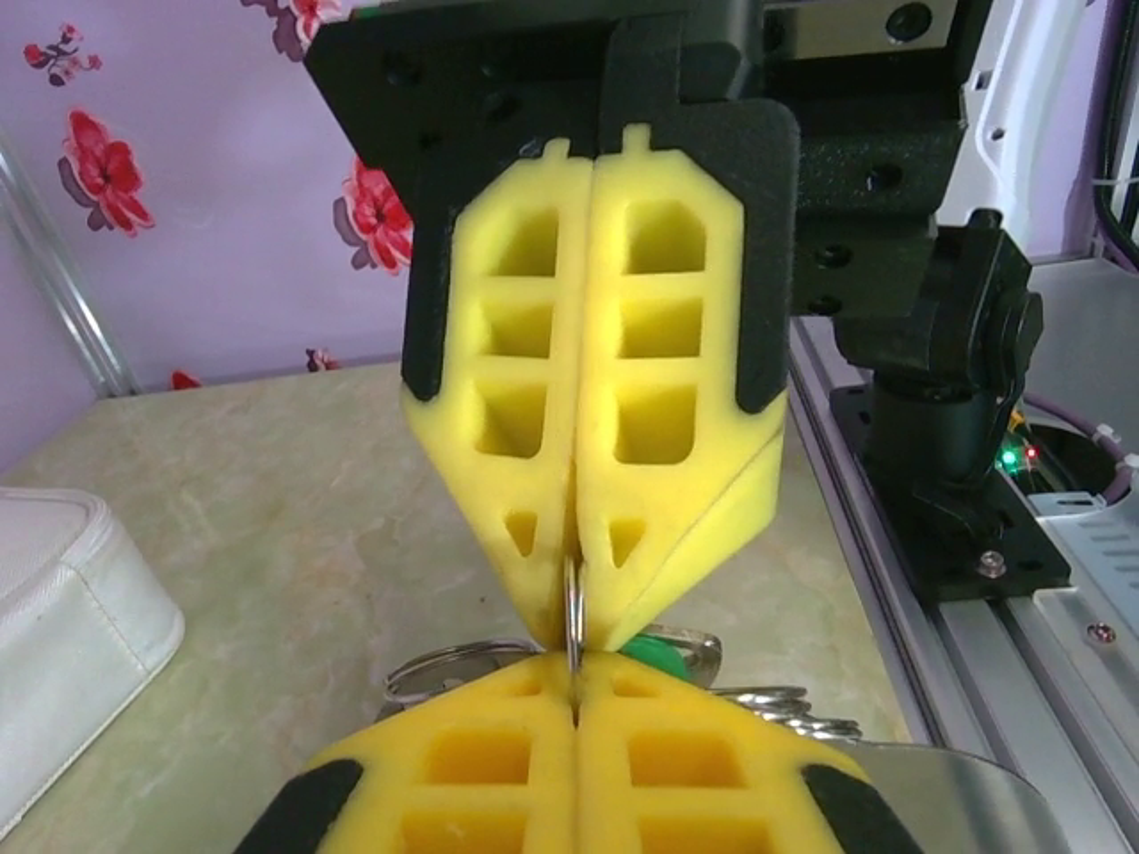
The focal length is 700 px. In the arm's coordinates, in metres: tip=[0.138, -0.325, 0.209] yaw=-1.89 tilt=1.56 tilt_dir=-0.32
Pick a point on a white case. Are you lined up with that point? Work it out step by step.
White case: pixel (89, 621)
Spot straight below the gripper: (577, 645)
Gap right in the image ≈ -0.272 m
Gap up in the image ≈ 0.179 m
Image right, in the arm's axes = (cos(yaw), sin(yaw)) = (cos(-1.89), sin(-1.89)) = (-0.314, -0.949)
Image up, in the arm's axes = (-sin(yaw), cos(yaw)) = (0.949, -0.314)
Move = gap right × image right + gap up × image up = -0.272 × (-0.314, -0.949) + 0.179 × (0.949, -0.314) = (0.255, 0.202) m
Goal = tip + move = (0.138, -0.325) + (0.255, 0.202) = (0.393, -0.123) m
Distance to move = √(0.255² + 0.202²) = 0.325 m
Lined up (within 0.02 m)? 0.325 ≥ 0.02, so no
